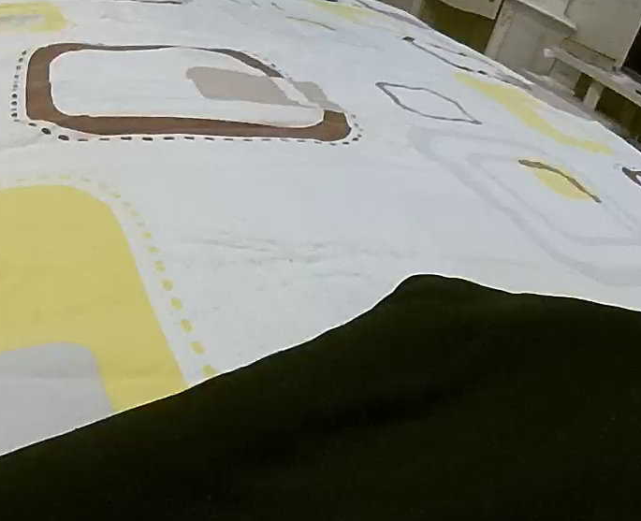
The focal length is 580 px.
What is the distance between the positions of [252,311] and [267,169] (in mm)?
139

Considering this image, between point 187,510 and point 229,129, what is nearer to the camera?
point 187,510

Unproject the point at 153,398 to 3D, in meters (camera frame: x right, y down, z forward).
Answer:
(-0.049, 0.040, 0.160)

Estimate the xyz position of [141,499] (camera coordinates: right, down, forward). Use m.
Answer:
(-0.041, 0.053, 0.118)

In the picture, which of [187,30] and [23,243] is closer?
[23,243]

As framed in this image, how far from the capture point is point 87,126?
0.323m

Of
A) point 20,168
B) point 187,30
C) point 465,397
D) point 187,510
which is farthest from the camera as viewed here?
point 187,30

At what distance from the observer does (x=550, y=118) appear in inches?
33.40

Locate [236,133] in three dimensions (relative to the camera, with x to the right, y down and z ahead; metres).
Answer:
(-0.054, -0.085, 0.368)

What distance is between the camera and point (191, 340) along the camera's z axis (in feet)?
0.611

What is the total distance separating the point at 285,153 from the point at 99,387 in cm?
22.9

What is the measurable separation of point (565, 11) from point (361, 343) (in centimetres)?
284.3

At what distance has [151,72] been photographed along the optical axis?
1.481 feet

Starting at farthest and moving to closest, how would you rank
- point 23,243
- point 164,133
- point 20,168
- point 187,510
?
point 164,133 → point 20,168 → point 23,243 → point 187,510

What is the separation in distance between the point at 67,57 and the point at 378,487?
45.6cm

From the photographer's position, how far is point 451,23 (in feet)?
8.474

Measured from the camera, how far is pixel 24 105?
1.107ft

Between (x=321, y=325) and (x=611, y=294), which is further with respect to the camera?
(x=611, y=294)

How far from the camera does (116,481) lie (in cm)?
12.0

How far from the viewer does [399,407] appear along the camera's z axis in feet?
0.540

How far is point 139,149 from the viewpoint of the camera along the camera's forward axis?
1.018 feet

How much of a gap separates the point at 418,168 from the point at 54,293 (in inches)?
11.22

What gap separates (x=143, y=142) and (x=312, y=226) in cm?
11.7
